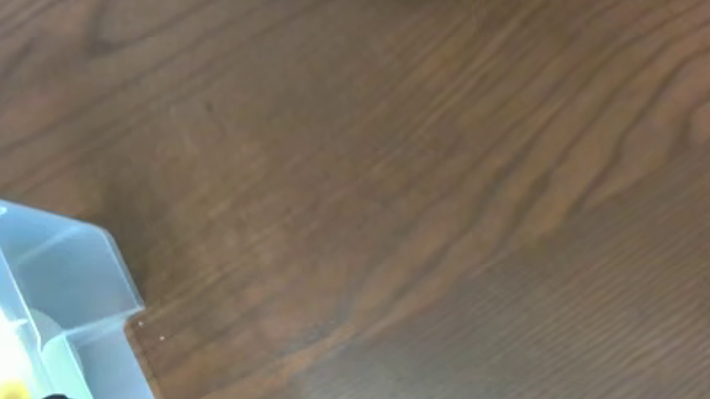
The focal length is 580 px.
Query: how far away is pixel (700, 0) from the camera in this shot
Result: 33.3 centimetres or so.
Query: What's the depth of pixel (235, 204) in this frame?
Result: 36.3 centimetres from the camera.
Query: Tell me if pixel (577, 378) is nearer to the camera than 42 centimetres. (yes/no)
Result: yes
Query: How far is pixel (581, 261) from where the picture was taken?
Result: It's about 32.8 centimetres away.
Query: Estimate the distance from the camera to pixel (382, 62).
Result: 35.8 centimetres from the camera.
